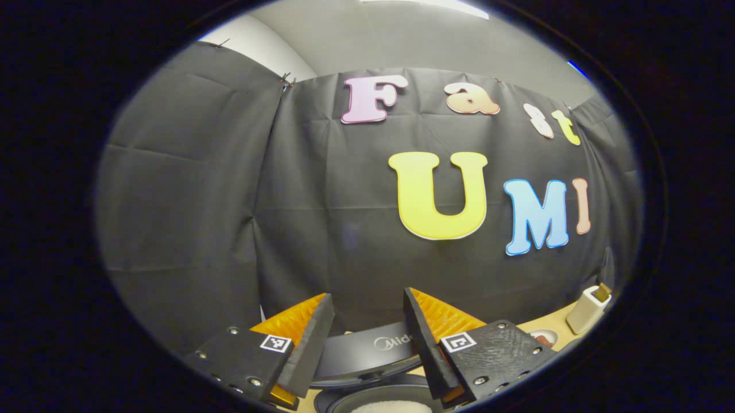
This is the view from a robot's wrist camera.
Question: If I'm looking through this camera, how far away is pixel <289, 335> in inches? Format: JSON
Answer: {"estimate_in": 3.2}

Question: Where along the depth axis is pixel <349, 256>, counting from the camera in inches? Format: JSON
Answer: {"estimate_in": 23.7}

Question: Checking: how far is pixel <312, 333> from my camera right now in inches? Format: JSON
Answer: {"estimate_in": 3.5}

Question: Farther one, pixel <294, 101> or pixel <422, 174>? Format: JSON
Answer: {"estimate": "pixel <294, 101>"}

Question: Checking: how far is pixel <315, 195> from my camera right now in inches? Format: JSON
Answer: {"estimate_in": 25.1}

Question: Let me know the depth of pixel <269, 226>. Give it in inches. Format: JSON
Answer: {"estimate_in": 25.2}

